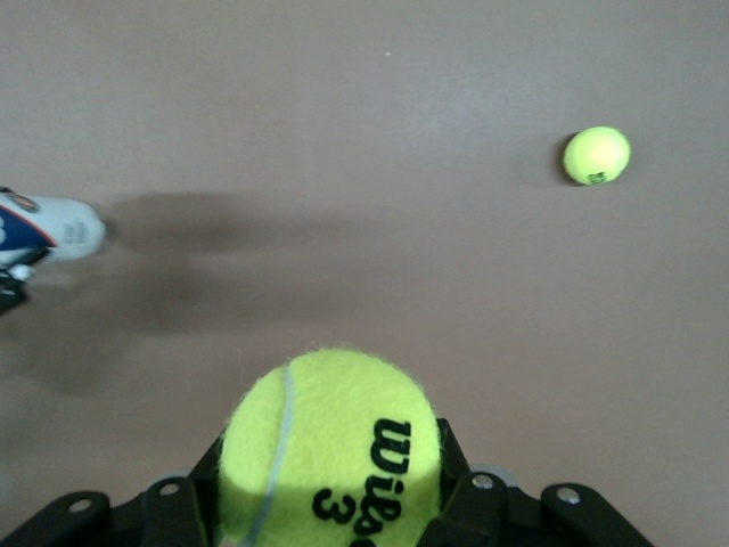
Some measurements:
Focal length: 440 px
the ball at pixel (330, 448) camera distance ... 10.9 centimeters.
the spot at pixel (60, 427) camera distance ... 67.9 centimeters.
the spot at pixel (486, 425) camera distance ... 65.3 centimeters.
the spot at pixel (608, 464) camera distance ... 66.3 centimeters.
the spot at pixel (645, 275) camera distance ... 58.6 centimeters.
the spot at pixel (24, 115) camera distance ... 55.9 centimeters.
